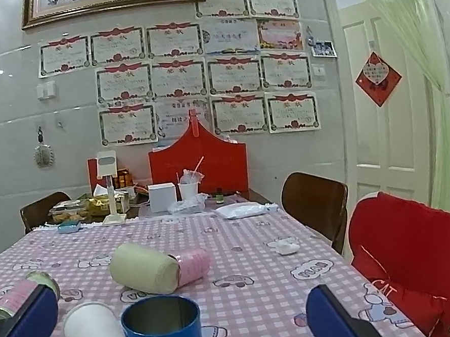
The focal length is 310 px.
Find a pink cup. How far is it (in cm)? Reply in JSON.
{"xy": [195, 260], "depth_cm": 52.6}
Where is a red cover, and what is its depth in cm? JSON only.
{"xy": [422, 256], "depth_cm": 49.8}
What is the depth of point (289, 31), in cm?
137.2
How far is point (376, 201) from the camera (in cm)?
66.4
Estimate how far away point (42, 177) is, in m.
1.507
